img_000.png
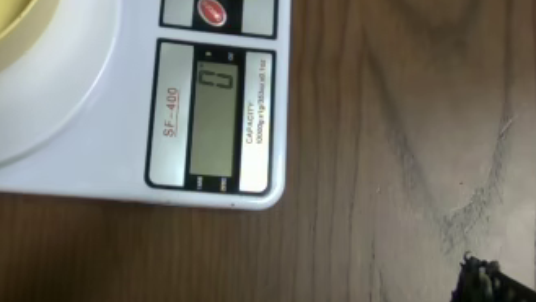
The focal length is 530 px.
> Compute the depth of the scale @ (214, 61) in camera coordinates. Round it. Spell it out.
twenty-four centimetres
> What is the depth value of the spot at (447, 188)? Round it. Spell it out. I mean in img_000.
twenty-six centimetres
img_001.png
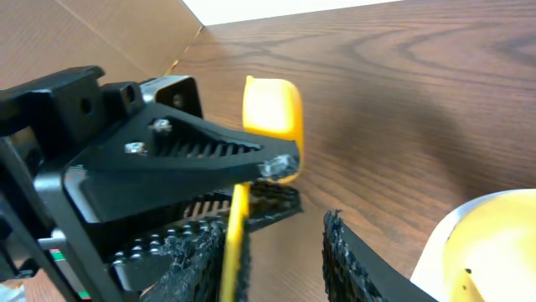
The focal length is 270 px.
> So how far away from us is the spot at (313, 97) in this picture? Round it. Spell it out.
forty-two centimetres
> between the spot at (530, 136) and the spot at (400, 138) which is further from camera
the spot at (400, 138)
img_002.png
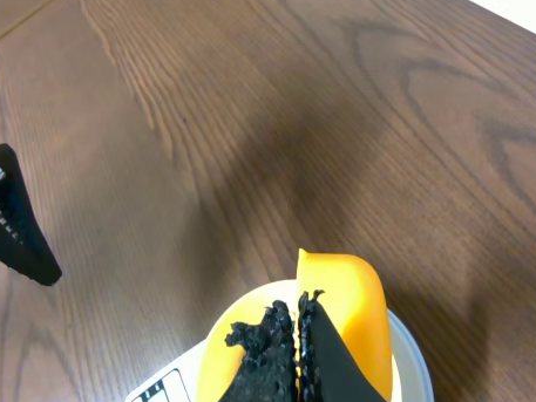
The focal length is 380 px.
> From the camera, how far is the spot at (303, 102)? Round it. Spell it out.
forty centimetres
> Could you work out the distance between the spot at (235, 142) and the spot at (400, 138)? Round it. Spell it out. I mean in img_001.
twenty-six centimetres
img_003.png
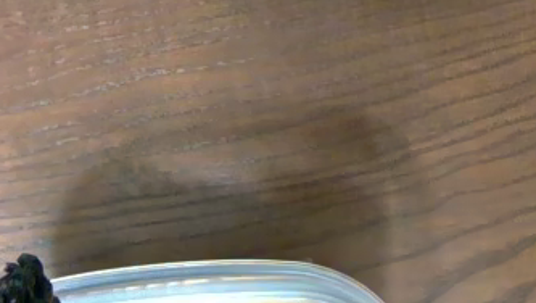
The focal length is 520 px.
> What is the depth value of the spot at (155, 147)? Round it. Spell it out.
twenty-three centimetres
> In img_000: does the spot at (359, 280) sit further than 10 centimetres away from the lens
yep
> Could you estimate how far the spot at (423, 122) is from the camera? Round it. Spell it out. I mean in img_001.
thirty-one centimetres
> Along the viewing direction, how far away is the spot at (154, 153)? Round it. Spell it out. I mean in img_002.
forty-five centimetres
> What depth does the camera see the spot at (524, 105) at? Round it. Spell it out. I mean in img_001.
twenty-seven centimetres
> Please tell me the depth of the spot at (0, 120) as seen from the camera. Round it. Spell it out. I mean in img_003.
twenty-three centimetres
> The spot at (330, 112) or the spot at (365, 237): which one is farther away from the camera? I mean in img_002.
the spot at (330, 112)
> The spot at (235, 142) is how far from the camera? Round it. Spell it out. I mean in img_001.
twelve centimetres
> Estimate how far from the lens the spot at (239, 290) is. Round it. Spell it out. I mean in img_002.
thirty-four centimetres
